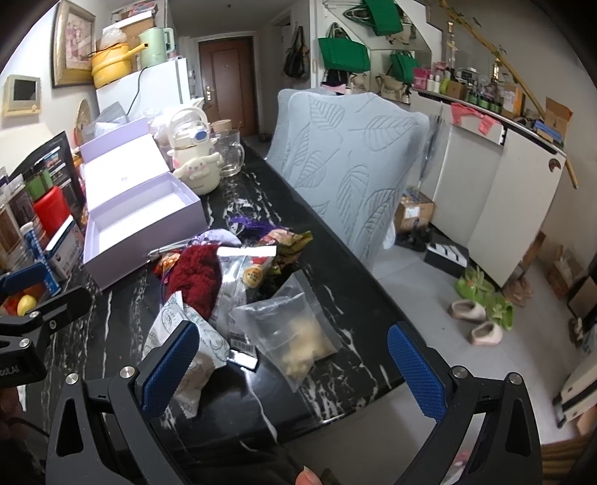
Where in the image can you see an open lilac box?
(138, 224)

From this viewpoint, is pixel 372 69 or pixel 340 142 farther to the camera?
pixel 372 69

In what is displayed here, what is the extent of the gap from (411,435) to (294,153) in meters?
1.116

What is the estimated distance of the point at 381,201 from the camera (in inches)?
16.15

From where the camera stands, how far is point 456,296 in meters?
1.105

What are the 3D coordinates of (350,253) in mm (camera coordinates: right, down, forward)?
(81, -1, 323)

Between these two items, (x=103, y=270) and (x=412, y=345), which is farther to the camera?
(x=103, y=270)

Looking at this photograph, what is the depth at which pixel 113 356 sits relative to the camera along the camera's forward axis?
196mm

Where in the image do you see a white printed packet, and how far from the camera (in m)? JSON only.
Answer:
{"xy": [210, 346], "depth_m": 0.168}

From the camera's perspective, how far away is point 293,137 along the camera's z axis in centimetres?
61.0

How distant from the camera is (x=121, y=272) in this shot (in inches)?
11.33

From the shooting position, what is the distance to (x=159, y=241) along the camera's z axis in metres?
0.318

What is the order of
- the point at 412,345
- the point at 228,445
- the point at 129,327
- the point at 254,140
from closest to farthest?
1. the point at 412,345
2. the point at 228,445
3. the point at 129,327
4. the point at 254,140

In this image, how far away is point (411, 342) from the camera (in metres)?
0.084

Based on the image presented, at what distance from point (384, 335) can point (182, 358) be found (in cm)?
20.7

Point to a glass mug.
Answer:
[231, 153]

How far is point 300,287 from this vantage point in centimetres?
20.2

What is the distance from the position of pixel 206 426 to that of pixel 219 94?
4.209 metres

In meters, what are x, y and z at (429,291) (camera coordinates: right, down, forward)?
(0.784, 0.215, 1.151)

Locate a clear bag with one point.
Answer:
(295, 332)

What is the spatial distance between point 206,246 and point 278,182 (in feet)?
0.981
